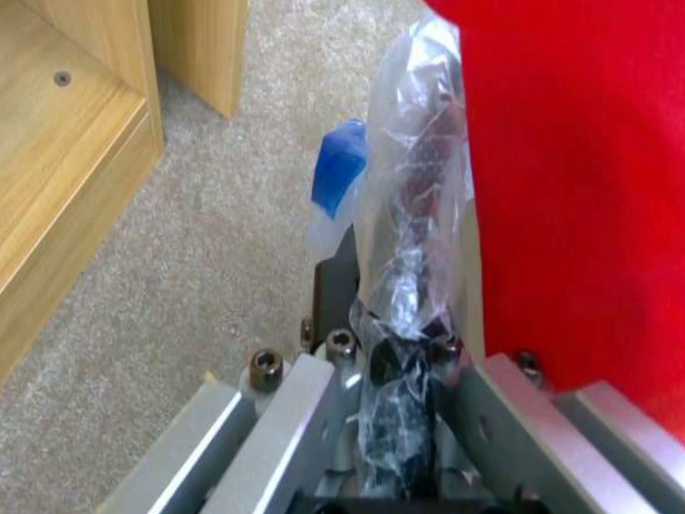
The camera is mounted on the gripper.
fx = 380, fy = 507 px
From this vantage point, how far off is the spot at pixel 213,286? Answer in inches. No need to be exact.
It's 18in away.
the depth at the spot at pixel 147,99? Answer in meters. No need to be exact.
0.39m or so.
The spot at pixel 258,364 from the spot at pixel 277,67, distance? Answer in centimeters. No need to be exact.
~60cm
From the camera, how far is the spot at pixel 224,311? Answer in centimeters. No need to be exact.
The depth is 46cm.
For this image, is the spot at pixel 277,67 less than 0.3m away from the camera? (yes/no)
No.
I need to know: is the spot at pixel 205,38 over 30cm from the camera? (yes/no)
Yes.
